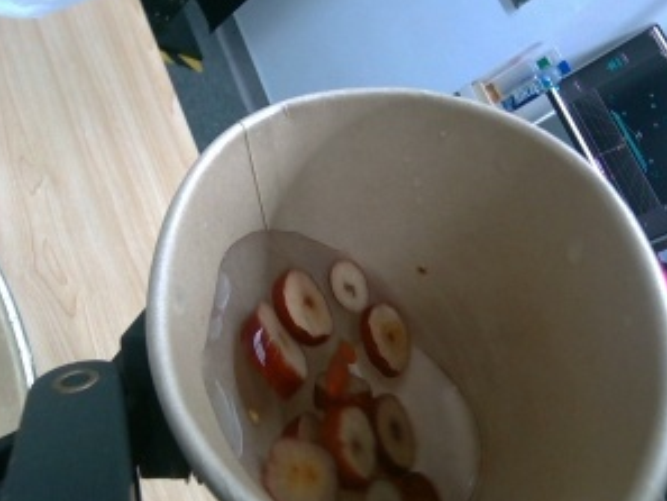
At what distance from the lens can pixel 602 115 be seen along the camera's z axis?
1.498 metres

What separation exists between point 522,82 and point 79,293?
1.377 metres

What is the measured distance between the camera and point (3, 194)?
34.8 cm

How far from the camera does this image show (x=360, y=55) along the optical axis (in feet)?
5.046

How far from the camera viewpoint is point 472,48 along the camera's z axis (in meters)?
1.352

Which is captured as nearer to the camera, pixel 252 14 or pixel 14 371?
pixel 14 371

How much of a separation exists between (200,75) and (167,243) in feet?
5.654

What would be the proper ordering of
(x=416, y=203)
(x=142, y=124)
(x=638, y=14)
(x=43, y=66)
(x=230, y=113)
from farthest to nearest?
(x=230, y=113) → (x=638, y=14) → (x=142, y=124) → (x=43, y=66) → (x=416, y=203)

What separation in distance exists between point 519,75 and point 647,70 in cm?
40.3

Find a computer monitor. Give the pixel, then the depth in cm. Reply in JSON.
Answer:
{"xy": [652, 129], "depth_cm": 143.5}

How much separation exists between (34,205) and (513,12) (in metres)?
1.302

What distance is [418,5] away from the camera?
4.648 ft

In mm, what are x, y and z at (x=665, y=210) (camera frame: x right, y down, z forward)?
(995, -121, 1442)

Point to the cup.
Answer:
(425, 308)

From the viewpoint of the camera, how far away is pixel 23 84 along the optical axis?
1.310 ft

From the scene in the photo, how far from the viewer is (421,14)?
141.7 centimetres

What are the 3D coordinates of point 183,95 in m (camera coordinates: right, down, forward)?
(-0.470, -0.485, 1.527)

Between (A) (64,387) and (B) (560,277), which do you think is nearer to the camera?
(A) (64,387)

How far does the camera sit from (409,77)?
4.787 feet
